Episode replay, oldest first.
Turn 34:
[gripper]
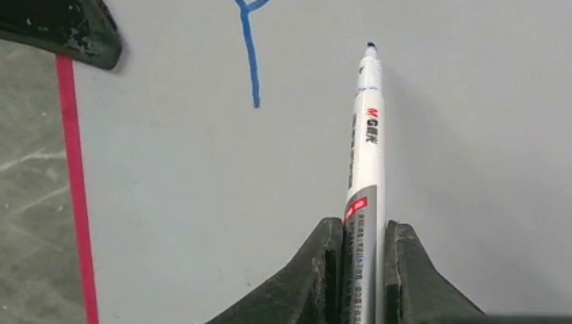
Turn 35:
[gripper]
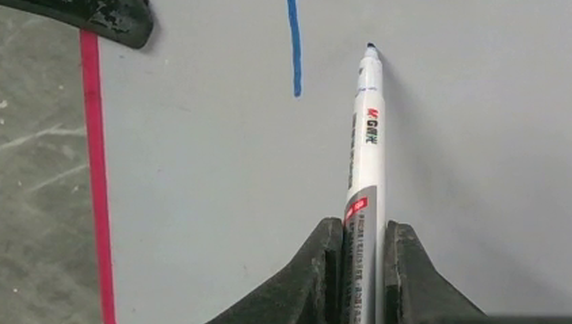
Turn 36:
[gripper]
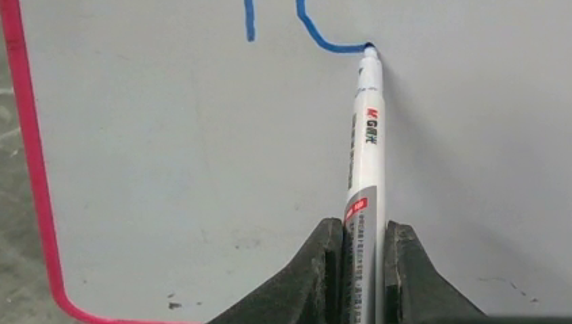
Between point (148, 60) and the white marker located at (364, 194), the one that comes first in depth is the white marker located at (364, 194).
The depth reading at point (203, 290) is 29.4 centimeters.
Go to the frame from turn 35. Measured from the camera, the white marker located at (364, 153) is 16.5 centimeters away.
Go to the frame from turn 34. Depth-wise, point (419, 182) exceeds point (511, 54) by 4.0 centimeters.
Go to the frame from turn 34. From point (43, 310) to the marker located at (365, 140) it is 27.0 centimeters.
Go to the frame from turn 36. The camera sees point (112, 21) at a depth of 20.5 centimeters.
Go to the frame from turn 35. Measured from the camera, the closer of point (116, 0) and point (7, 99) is point (116, 0).
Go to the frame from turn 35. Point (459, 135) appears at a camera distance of 23.3 centimeters.
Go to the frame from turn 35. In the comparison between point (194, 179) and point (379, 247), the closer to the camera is point (379, 247).
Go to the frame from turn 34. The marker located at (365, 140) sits 17.0 centimeters from the camera.
